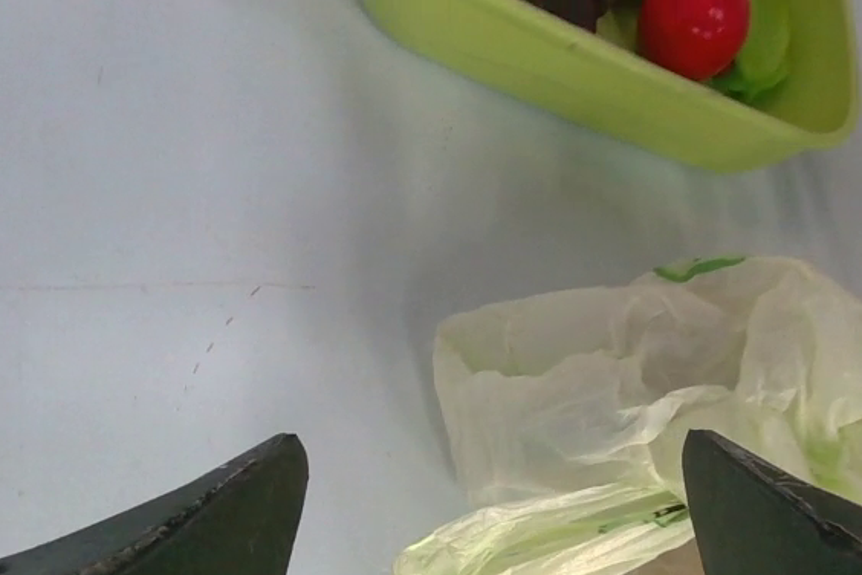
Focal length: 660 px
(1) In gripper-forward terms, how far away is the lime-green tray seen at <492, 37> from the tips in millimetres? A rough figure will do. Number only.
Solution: 285
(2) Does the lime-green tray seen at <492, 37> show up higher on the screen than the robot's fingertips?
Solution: yes
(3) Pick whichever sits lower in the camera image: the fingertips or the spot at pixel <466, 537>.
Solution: the spot at pixel <466, 537>
